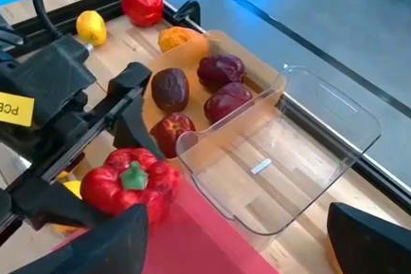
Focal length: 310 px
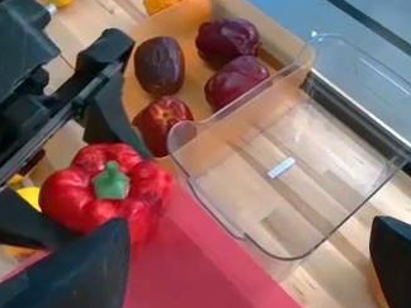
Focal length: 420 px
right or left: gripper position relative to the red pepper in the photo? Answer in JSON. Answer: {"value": "right"}
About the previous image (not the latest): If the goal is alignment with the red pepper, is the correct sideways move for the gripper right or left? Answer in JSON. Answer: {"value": "left"}
